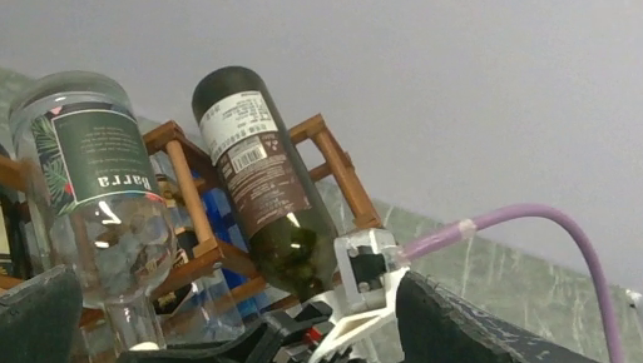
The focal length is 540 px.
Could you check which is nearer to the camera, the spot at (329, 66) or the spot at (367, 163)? The spot at (329, 66) is closest.
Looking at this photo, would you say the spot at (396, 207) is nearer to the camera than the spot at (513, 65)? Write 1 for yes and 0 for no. 0
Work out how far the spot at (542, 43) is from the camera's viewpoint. Approximately 65.6 cm.
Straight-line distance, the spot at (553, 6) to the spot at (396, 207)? About 36.2 cm.
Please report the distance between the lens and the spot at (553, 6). Maybe 62.3 cm.
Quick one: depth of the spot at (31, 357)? I'd say 10.4 cm.
